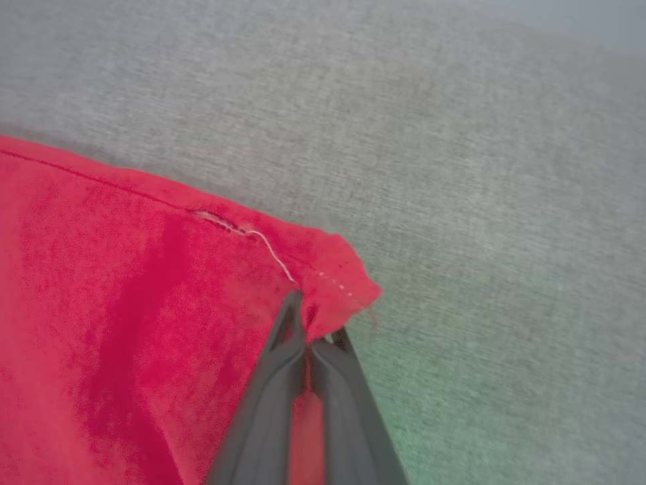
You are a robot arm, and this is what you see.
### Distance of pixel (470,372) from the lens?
0.121 meters

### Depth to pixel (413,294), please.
0.126 meters

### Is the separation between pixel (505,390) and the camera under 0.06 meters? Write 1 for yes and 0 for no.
0

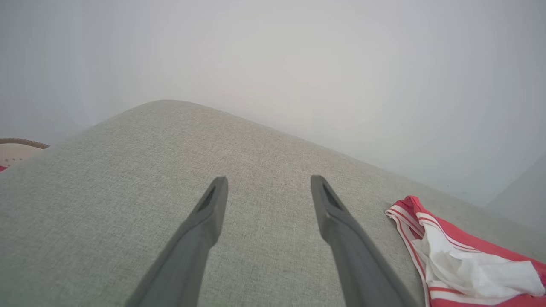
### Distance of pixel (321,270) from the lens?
0.201 meters

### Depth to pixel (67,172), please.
0.217 meters

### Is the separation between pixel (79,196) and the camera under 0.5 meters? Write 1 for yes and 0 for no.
1

